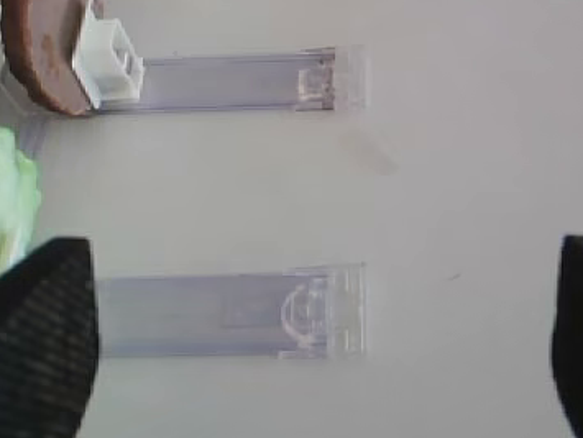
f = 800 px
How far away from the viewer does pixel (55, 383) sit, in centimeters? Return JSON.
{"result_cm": 11.0}
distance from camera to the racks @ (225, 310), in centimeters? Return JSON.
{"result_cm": 34.9}
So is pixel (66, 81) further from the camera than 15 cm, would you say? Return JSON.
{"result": true}
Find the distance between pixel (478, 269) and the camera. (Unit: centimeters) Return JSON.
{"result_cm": 34.3}
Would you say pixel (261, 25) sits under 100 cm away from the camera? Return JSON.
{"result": true}
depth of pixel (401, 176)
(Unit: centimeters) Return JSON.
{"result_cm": 37.1}
